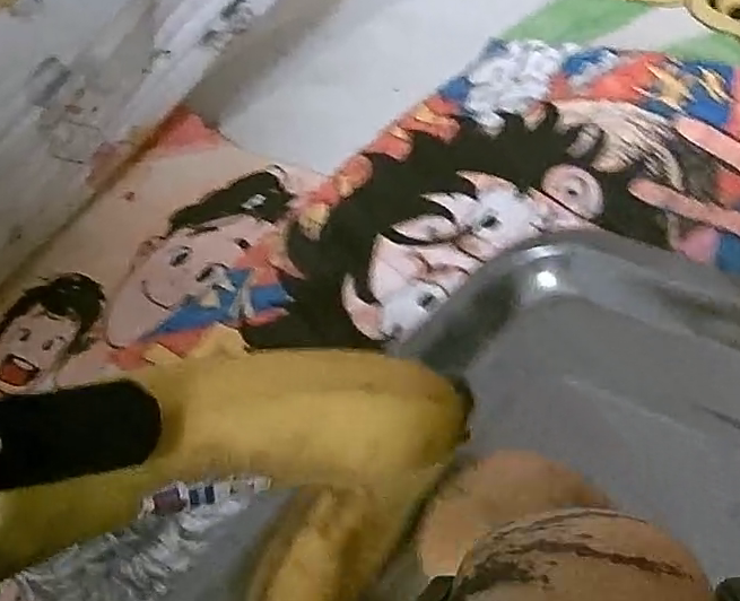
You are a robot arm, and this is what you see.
Give me the depth of the spot at pixel (532, 588). Round it. Answer in a sentence.
Answer: As far as I can tell, the spot at pixel (532, 588) is 12cm from the camera.
If I'm looking through this camera, how far away is the spot at pixel (232, 494)? Round it. Answer in a sentence.
Answer: The depth of the spot at pixel (232, 494) is 30cm.
I want to know how far the spot at pixel (532, 588) is from the spot at pixel (232, 494). Round it. Answer in a sentence.
Answer: distance from the spot at pixel (532, 588) to the spot at pixel (232, 494) is roughly 20cm
Estimate depth: the spot at pixel (678, 380). Round it. Answer in a sentence.
Answer: In this image, the depth of the spot at pixel (678, 380) is roughly 25cm.
How far from the camera would you say the spot at pixel (617, 69) is? Round it. Answer in a sentence.
Answer: The image puts the spot at pixel (617, 69) at a depth of 38cm.
Distance to the spot at pixel (515, 234) exceeds distance to the spot at pixel (330, 462) by how much? Round it. Answer in a sentence.
Answer: The distance from the camera to the spot at pixel (515, 234) exceeds that to the spot at pixel (330, 462) by 12cm.
What's the distance from my viewpoint to the spot at pixel (485, 573)? Round it. Answer in a sentence.
Answer: The range from the camera to the spot at pixel (485, 573) is 12cm.
